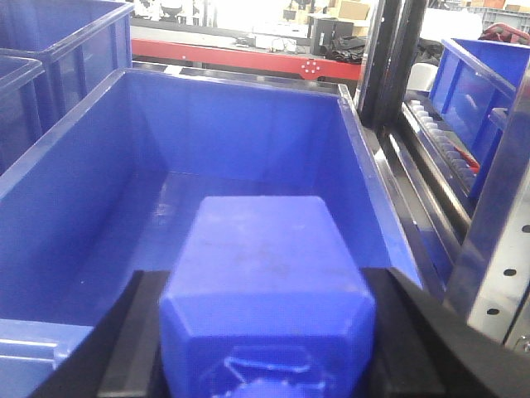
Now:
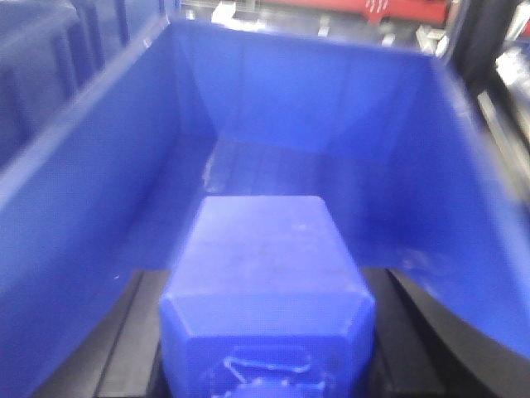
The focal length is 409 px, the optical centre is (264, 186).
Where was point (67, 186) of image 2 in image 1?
[43, 195]
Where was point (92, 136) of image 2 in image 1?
[63, 158]
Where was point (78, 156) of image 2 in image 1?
[52, 172]
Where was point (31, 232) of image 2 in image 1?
[16, 228]
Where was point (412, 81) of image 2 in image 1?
[326, 118]
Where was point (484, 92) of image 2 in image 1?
[392, 133]
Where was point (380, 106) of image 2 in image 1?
[303, 139]
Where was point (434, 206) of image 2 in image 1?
[343, 209]
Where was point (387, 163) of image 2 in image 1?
[314, 187]
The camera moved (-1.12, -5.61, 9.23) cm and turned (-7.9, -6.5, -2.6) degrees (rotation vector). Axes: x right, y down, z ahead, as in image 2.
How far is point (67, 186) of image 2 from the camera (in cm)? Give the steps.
Same point in image 1: (43, 195)
Lens distortion: small
Corrected for the turn = (43, 195) rotated by (7.9, 6.5, 2.6) degrees = (99, 131)
Shift in y = 131 − 186 = -55 px
Pixels from centre = 131 − 186 = -55 px
Depth = (focal length × move down − pixels from centre × move ahead) / shift = (409 × (-5.61) − (-55) × 9.23) / (-55) = (-2294.49 − (-507.65)) / (-55) = -1786.84 / (-55) = 32.5 cm
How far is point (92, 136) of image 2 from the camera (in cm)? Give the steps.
Same point in image 1: (63, 158)
Lens distortion: small
Corrected for the turn = (63, 158) rotated by (7.9, 6.5, 2.6) degrees = (117, 95)
Shift in y = 95 − 136 = -41 px
Pixels from centre = 95 − 186 = -91 px
Depth = (focal length × move down − pixels from centre × move ahead) / shift = (409 × (-5.61) − (-91) × 9.23) / (-41) = (-2294.49 − (-839.93)) / (-41) = -1454.56 / (-41) = 35.5 cm
